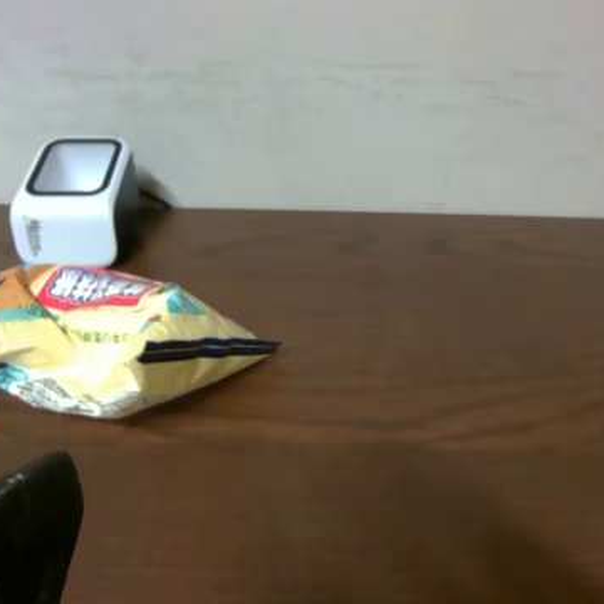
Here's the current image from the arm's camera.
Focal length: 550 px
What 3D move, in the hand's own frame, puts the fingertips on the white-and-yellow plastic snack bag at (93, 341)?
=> 0.155 meters left, 0.087 meters down, 0.214 meters forward
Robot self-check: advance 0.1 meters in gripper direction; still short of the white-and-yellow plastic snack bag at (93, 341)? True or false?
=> True
